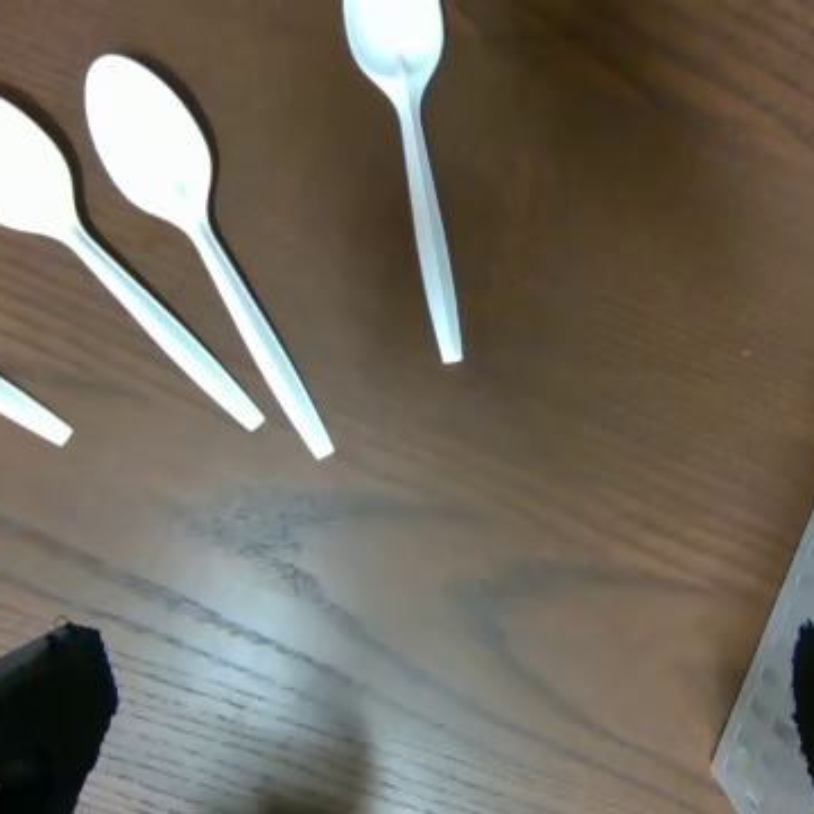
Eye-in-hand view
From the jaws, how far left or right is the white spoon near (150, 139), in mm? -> Left: 111 mm
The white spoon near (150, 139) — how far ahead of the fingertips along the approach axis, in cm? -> 22.2 cm
